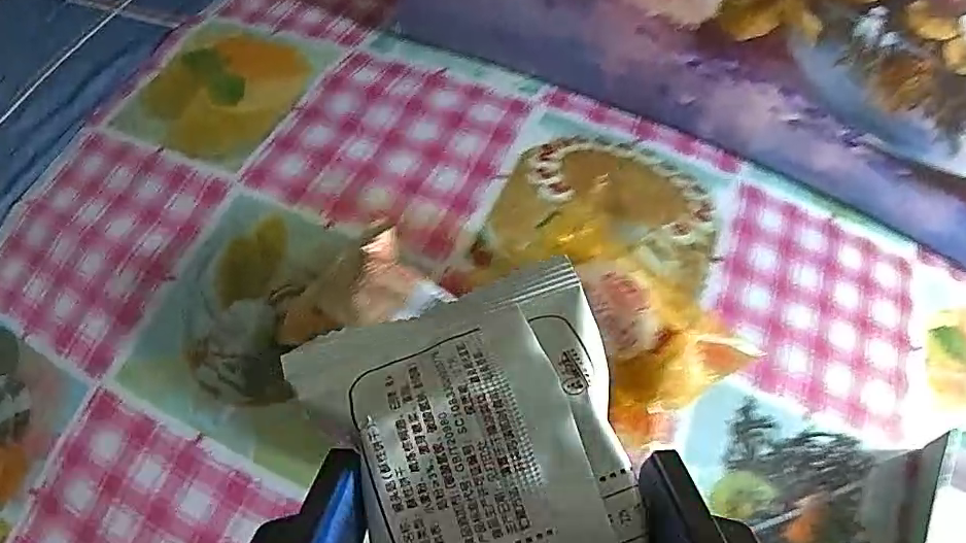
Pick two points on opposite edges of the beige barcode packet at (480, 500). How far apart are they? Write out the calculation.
Physical size ≈ 4.7 cm
Edges: (369, 533), (626, 459)
Size in the image = √((626 - 369)² + (533 - 459)²) = 267 px
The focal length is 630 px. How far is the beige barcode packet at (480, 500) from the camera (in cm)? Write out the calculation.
Distance = focal length × physical size / size in the image = 630 × 4.7 / 267 = 11.1 cm
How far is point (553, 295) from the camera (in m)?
0.127
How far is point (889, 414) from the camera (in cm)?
26.9
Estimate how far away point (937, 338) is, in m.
0.293
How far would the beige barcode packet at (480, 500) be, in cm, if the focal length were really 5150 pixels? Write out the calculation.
Distance = focal length × physical size / size in the image = 5150 × 4.7 / 267 = 90.7 cm
